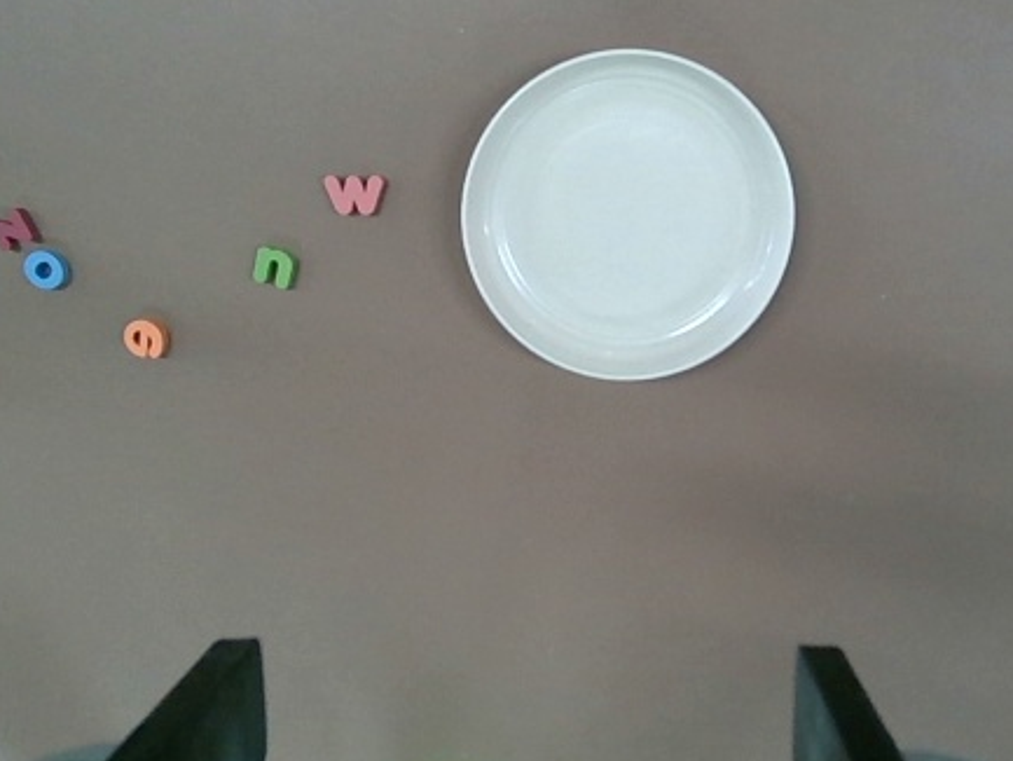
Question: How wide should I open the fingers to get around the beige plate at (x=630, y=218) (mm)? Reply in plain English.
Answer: To fit around the beige plate at (x=630, y=218), the fingers should spread 201 mm.

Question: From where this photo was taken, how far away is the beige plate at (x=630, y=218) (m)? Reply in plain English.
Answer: In this image, the depth of the beige plate at (x=630, y=218) is roughly 0.562 m.

